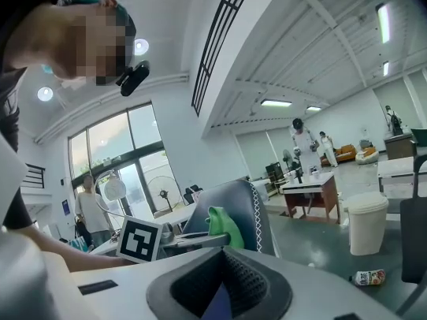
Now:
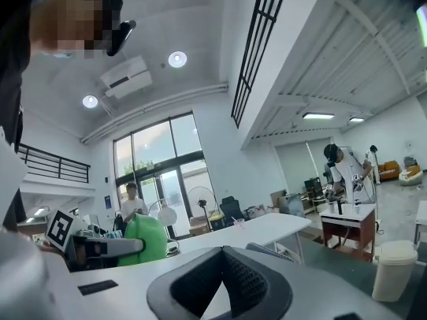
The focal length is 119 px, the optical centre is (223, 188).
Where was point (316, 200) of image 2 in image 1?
[277, 182]
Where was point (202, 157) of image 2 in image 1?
[162, 147]
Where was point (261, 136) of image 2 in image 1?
[222, 125]
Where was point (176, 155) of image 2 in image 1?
[135, 148]
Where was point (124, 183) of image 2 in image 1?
[81, 183]
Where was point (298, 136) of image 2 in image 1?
[257, 125]
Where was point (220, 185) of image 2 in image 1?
[183, 175]
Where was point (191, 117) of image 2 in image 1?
[150, 108]
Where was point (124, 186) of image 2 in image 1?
[81, 187]
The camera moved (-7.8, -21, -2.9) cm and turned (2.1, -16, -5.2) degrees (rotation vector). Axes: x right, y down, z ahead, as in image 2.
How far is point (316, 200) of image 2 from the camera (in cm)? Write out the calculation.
Same point in image 1: (277, 182)
Lens distortion: too large to triangulate
Depth ≈ 312.1 cm
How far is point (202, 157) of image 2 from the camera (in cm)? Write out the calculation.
Same point in image 1: (162, 147)
Lens distortion: too large to triangulate
Depth ≈ 380.0 cm
